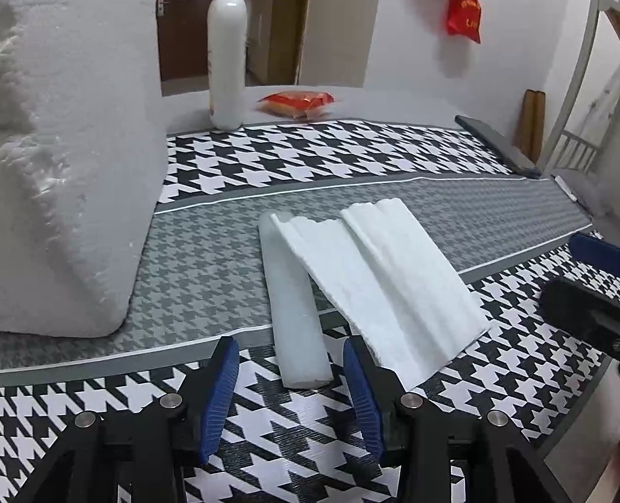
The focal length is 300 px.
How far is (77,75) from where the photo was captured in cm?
6.9

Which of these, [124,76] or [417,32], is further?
[417,32]

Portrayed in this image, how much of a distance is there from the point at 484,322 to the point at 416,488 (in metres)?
0.140

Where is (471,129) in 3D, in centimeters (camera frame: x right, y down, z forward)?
(26.0, -19.6, 40.2)

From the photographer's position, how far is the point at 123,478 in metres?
0.078

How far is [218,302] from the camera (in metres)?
0.148

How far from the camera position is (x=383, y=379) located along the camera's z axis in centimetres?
8.8

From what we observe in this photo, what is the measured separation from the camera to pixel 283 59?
90.86 inches

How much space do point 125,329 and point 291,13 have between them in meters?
2.804

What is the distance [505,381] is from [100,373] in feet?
0.703

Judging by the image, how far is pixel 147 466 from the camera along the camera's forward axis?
0.046 meters

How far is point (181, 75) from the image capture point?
9.581 ft

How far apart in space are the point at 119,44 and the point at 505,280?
0.918 feet

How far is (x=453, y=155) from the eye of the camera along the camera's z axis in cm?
32.5

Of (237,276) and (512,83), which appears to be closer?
(237,276)

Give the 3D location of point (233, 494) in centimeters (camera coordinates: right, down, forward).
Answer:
(-2.9, 9.5, 8.6)

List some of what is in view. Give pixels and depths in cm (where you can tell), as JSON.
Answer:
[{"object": "white ribbed foam sheet", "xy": [385, 283], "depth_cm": 16.6}, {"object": "big white styrofoam block", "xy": [29, 147]}, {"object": "narrow pale foam strip", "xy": [295, 307], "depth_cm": 14.6}]

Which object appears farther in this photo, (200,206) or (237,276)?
(200,206)
